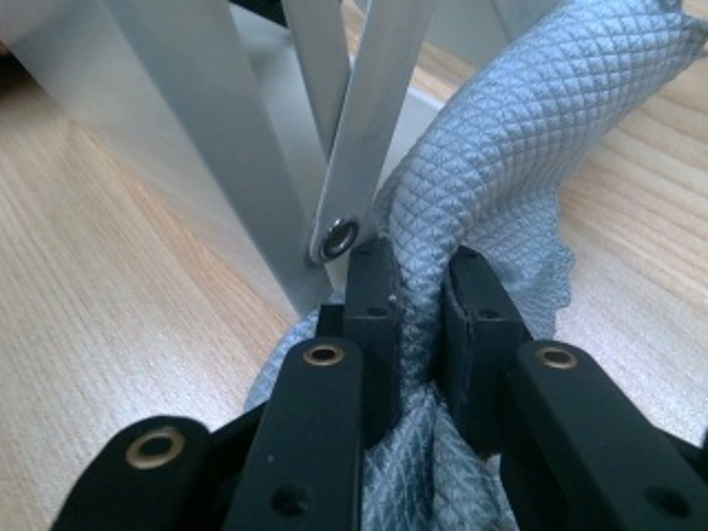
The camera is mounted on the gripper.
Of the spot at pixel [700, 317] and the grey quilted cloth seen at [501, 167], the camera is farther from the spot at pixel [700, 317].
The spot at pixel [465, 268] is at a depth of 4 inches.
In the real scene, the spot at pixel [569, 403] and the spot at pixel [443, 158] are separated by 2 inches, point to point.
